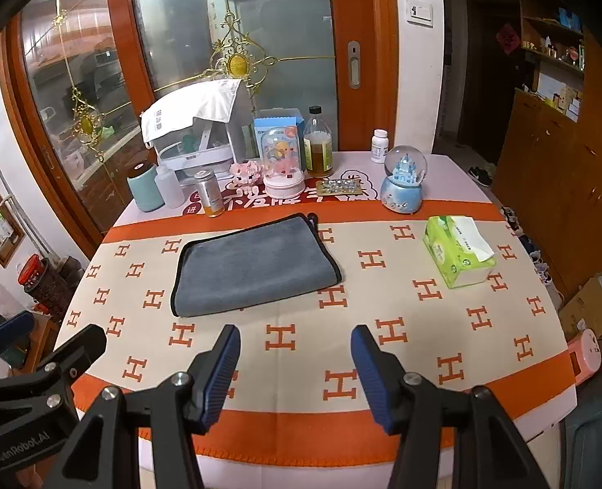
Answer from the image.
Please report how much more distance separates the camera from the spot at (448,134) than from the spot at (433,273).
(1) 242.1cm (2) 435.4cm
Answer: 1
please estimate depth for the spot at (359,59)
(1) 91.0cm (2) 59.7cm
Answer: 2
depth of the spot at (137,384)
(1) 129.9cm (2) 30.5cm (3) 62.9cm
Answer: 2
The spot at (303,350) vs the spot at (378,395): is the first one farther from the camera?
(1) No (2) Yes
Answer: 2
the depth at the spot at (452,280)?
(1) 19.7cm (2) 38.3cm
Answer: 2
How far is the spot at (448,134) away from the spot at (359,59)?
(1) 310.9cm (2) 498.3cm (3) 194.0cm (4) 121.0cm
Answer: 1
Taking depth into account, what's the distance between the spot at (378,395) and the spot at (303,350)?
(1) 18.1cm (2) 11.4cm (3) 7.1cm (4) 28.9cm
Answer: 4
Taking depth into account, what's the distance between the spot at (452,280) and the spot at (433,273)?
(1) 9.8cm (2) 4.6cm (3) 2.1cm
Answer: 2
